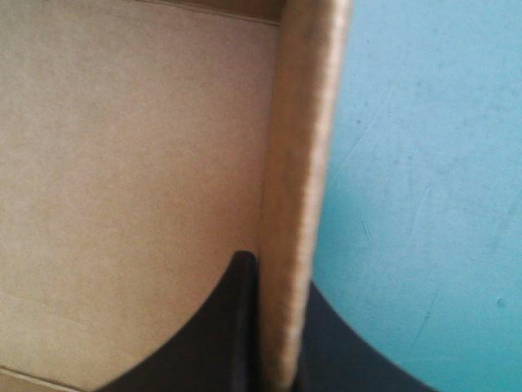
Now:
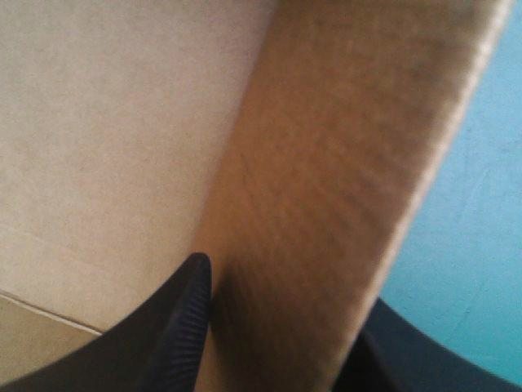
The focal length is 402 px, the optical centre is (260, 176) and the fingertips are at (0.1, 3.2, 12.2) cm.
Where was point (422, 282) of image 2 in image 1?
[384, 292]
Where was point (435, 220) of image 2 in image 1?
[390, 236]
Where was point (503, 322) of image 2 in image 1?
[461, 324]
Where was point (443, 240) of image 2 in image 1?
[398, 253]
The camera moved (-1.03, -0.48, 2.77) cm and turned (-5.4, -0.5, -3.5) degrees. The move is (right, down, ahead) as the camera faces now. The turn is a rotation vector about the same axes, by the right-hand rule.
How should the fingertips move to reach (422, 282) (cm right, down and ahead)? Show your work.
Match in image 1: (384, 292)
Lens distortion: small
Without the rotation = (384, 292) rotated by (5.4, 0.5, 3.5) degrees = (379, 259)
Parallax in x = 379 - 422 = -43 px
Pixels from centre = 379 - 260 = 119 px
Depth = (focal length * move right - pixels from centre * move ahead) / parallax = (402 * (-1.03) - 119 * 2.77) / (-43) = (-414.06 - 329.63) / (-43) = -743.69 / (-43) = 17.3 cm
Right of the camera = (x - centre x) * depth / focal length = (422 - 260) * 17.3 / 402 = 7.0 cm
Down from the camera = (y - centre y) * depth / focal length = (282 - 176) * 17.3 / 402 = 4.6 cm
Offset = (right, down, depth) - fingertips = (7.0, 4.6, 17.3) - (0.1, 3.2, 12.2) = (6.9, 1.4, 5.1) cm
Between the fingers? no
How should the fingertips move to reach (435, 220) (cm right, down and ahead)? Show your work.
Match in image 1: (390, 236)
Lens distortion: small
Without the rotation = (390, 236) rotated by (5.4, 0.5, 3.5) degrees = (390, 206)
Parallax in x = 390 - 435 = -45 px
Pixels from centre = 390 - 260 = 130 px
Depth = (focal length * move right - pixels from centre * move ahead) / parallax = (402 * (-1.03) - 130 * 2.77) / (-45) = (-414.06 - 360.1) / (-45) = -774.16 / (-45) = 17.2 cm
Right of the camera = (x - centre x) * depth / focal length = (435 - 260) * 17.2 / 402 = 7.5 cm
Down from the camera = (y - centre y) * depth / focal length = (220 - 176) * 17.2 / 402 = 1.9 cm
Offset = (right, down, depth) - fingertips = (7.5, 1.9, 17.2) - (0.1, 3.2, 12.2) = (7.4, -1.3, 5.0) cm
Between the fingers? no
